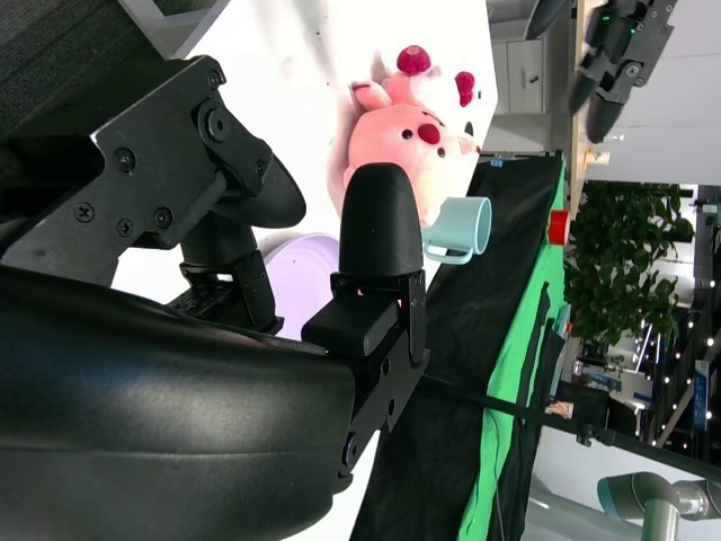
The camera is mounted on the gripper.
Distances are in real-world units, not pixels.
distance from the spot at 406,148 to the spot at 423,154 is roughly 0.7 in
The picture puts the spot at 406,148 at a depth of 17.1 in.
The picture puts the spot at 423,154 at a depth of 17.1 in.
